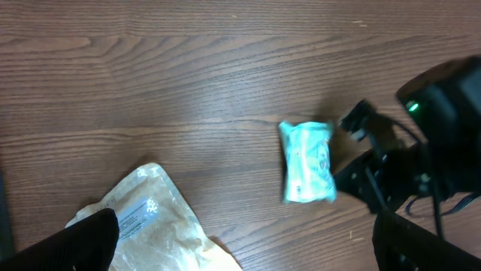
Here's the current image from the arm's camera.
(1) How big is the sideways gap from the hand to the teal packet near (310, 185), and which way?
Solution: 100 mm to the right
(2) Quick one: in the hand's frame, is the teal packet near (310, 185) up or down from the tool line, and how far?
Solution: 153 mm down
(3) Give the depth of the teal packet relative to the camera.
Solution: Approximately 361 mm
